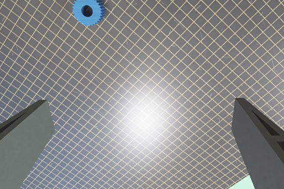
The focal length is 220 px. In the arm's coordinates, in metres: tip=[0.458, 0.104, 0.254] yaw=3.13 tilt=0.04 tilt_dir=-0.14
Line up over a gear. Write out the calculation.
Gear: at (82, 11)
Where the gripper would land: (161, 25)
Gap right in the image ≈ -0.096 m
Gap up in the image ≈ 0.020 m
Image right, in the arm's axes = (cos(yaw), sin(yaw)) = (cos(3.13), sin(3.13)) = (-1.000, 0.012)
Image up, in the arm's axes = (-sin(yaw), cos(yaw)) = (-0.012, -1.000)
Move = gap right × image right + gap up × image up = -0.096 × (-1.000, 0.012) + 0.020 × (-0.012, -1.000) = (0.096, -0.021) m
Target = tip + move = (0.458, 0.104) + (0.096, -0.021) = (0.554, 0.083) m
Length of the move = √(0.096² + (-0.021)²) = 0.098 m
Lined up already (within 0.02 m)? 0.098 ≥ 0.02, so no
